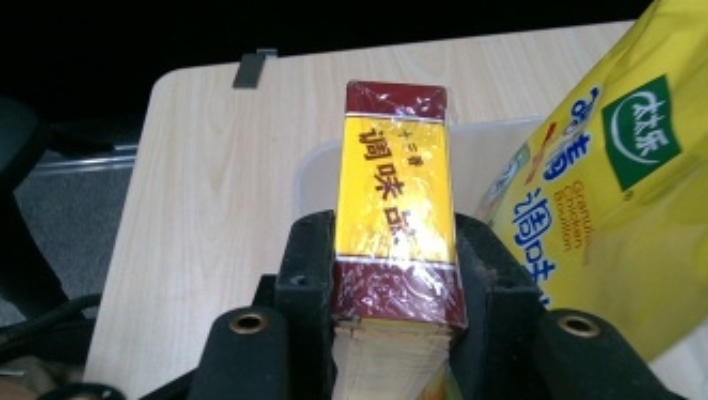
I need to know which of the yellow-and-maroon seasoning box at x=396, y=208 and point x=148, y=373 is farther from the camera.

point x=148, y=373

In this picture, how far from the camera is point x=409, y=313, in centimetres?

7.8 cm

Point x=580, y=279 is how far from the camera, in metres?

0.137 m

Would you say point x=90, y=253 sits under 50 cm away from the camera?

nope

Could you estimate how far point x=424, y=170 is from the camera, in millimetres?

95 mm

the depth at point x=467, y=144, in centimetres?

24.5 cm

